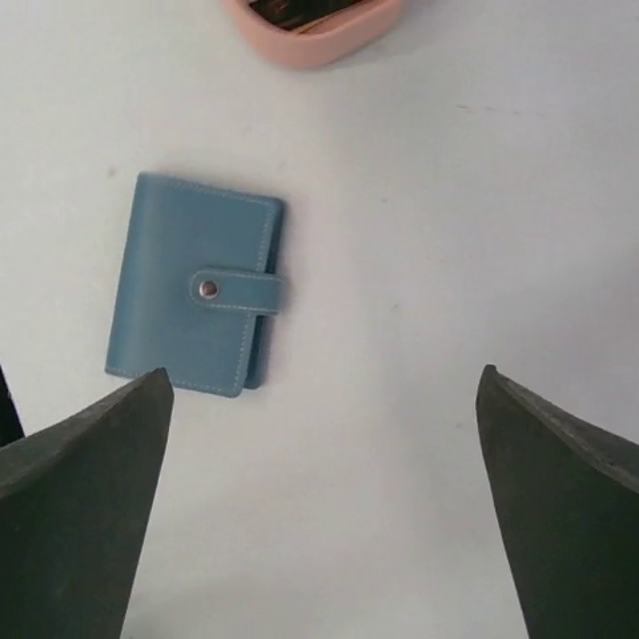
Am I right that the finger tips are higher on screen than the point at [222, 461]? yes
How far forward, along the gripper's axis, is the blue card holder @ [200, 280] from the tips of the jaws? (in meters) 0.116 m
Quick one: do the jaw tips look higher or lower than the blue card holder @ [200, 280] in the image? lower
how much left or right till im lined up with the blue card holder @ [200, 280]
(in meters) left by 0.062 m
